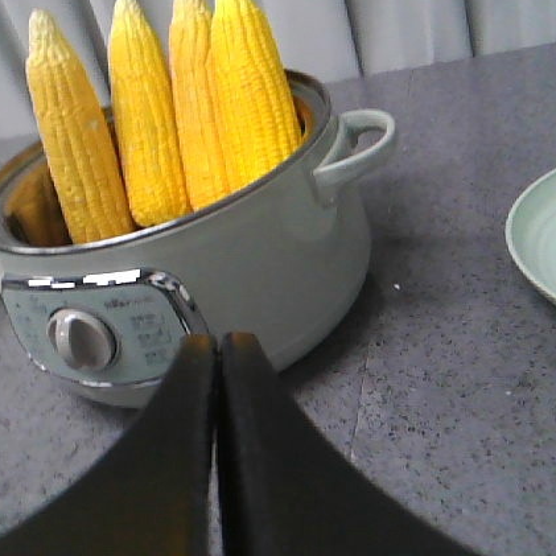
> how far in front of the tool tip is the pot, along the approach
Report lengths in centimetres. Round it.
about 21 cm
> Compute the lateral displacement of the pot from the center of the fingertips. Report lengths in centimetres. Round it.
right by 3 cm
